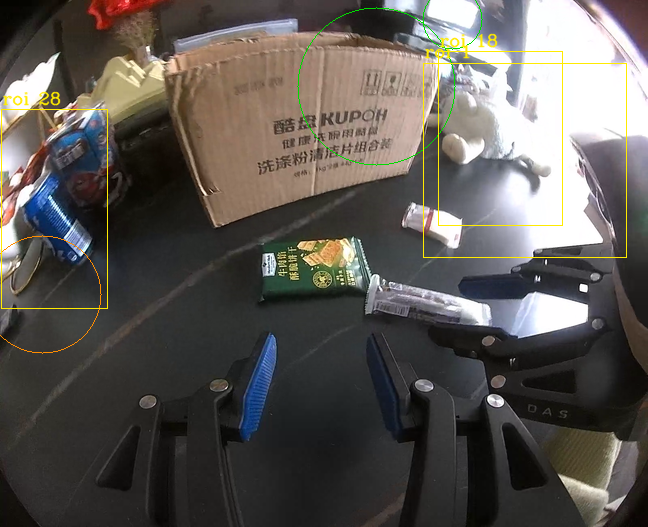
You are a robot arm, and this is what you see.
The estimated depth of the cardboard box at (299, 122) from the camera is 162 millimeters.
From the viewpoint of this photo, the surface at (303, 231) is 222 millimeters away.
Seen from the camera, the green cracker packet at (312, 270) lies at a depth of 189 millimeters.
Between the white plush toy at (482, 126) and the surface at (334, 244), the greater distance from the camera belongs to the white plush toy at (482, 126).
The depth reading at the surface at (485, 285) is 146 millimeters.
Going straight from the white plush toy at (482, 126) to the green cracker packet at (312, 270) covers 371 millimeters.
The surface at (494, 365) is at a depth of 92 millimeters.
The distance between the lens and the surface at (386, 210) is 242 millimeters.
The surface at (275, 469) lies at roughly 123 millimeters from the camera.
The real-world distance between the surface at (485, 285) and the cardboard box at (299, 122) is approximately 180 millimeters.
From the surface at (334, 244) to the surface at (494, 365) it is 148 millimeters.
